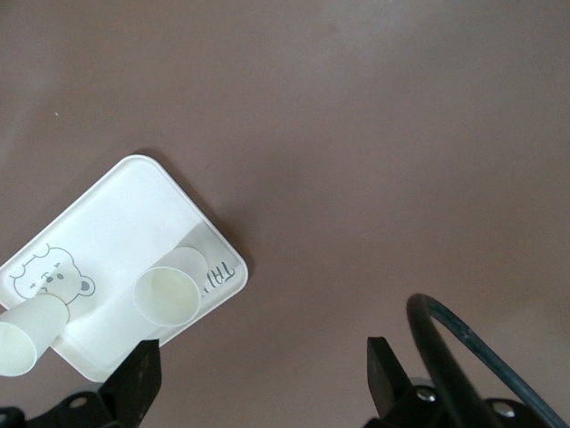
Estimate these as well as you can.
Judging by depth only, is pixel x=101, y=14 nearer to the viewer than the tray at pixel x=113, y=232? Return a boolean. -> True
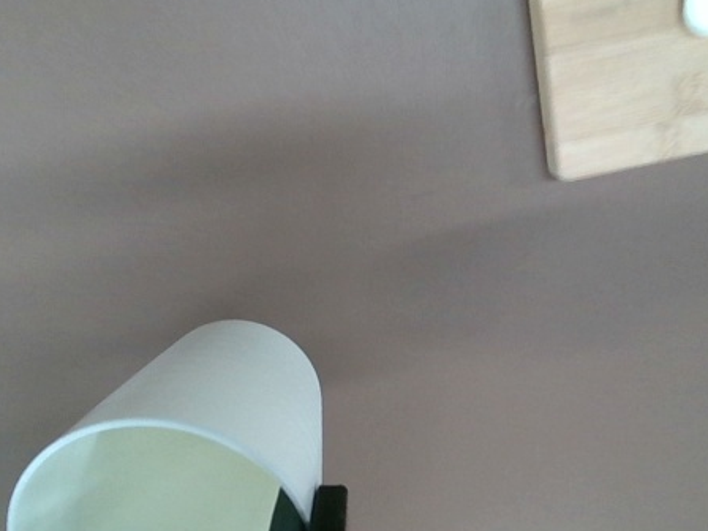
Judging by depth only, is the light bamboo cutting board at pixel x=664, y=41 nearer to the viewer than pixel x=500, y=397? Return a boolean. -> True
